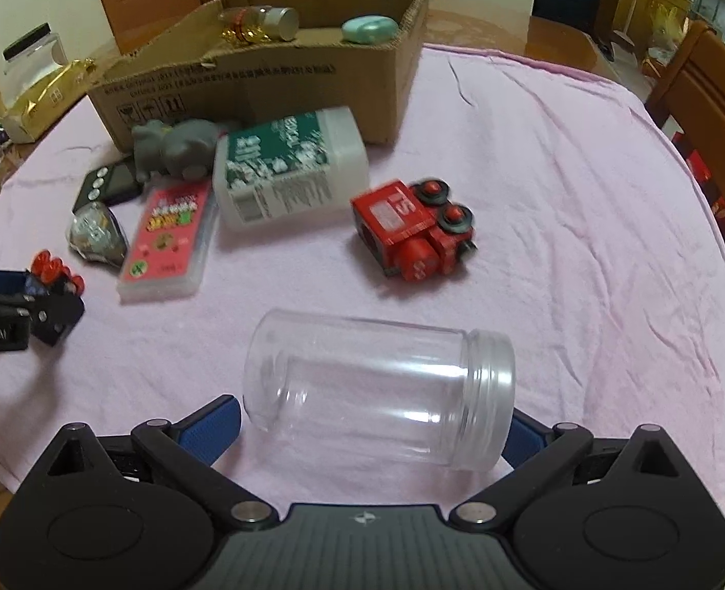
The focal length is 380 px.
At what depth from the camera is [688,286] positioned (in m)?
0.18

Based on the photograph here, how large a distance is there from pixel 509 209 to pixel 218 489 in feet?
0.71

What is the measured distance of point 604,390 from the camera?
0.15 metres

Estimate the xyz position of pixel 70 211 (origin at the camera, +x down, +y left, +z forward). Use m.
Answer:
(-0.074, 0.248, 0.249)

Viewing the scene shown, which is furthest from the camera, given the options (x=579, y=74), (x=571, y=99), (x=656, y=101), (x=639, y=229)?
(x=656, y=101)

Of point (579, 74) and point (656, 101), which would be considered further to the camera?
point (656, 101)

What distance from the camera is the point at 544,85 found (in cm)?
30.5

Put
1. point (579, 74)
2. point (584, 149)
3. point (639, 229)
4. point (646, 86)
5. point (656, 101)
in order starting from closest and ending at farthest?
point (639, 229) < point (584, 149) < point (579, 74) < point (656, 101) < point (646, 86)

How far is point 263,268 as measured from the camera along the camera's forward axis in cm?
20.5

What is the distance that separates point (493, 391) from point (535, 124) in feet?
0.85

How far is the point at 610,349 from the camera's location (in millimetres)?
165

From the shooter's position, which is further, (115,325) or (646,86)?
(646,86)

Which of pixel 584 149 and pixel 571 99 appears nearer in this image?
pixel 584 149

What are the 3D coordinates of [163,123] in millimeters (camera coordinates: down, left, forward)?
(-124, 143, 227)

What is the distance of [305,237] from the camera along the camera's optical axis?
0.21 m

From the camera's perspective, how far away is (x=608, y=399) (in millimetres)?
153

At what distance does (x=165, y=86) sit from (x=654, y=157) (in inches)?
15.81

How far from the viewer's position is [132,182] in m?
0.25

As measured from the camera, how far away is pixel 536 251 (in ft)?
0.66

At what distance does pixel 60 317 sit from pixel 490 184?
10.71 inches

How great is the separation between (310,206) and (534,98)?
245 mm

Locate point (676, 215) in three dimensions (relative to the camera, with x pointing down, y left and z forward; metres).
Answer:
(-0.064, -0.239, 0.213)

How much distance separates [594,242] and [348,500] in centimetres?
19.7
